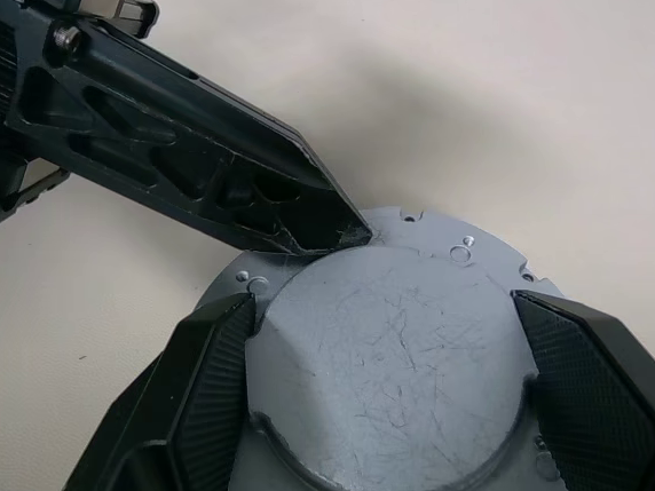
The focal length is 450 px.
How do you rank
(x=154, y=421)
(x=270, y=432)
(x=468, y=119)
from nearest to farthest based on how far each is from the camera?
(x=154, y=421)
(x=270, y=432)
(x=468, y=119)

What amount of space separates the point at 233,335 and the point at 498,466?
5.4cm

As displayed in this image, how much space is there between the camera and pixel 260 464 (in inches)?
3.18

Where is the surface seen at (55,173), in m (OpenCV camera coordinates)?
(-0.062, -0.017, 0.103)

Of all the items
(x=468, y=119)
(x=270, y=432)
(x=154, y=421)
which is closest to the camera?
(x=154, y=421)

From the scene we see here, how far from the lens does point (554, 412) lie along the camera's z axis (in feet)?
0.255

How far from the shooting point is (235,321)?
0.281ft

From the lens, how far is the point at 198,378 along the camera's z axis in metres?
0.066

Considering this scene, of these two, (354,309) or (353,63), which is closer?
(354,309)

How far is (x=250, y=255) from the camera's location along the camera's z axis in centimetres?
11.0

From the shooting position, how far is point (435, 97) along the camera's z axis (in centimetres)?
18.9

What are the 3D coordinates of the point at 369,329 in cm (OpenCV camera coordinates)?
(0.9, 1.7, 9.2)

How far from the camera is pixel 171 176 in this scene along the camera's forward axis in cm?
9.0

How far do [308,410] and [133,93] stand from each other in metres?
0.066

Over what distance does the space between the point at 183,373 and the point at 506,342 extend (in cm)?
6.2

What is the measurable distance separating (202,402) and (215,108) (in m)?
0.052

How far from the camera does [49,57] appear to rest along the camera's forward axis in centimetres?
7.8

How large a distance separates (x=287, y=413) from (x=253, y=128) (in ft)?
0.178

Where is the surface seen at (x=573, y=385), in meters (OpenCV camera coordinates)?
(0.040, 0.023, 0.072)

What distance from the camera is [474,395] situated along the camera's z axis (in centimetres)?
8.3

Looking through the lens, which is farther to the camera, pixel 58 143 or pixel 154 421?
pixel 58 143

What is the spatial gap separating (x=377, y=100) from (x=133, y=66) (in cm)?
12.6

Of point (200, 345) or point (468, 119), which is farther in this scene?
point (468, 119)
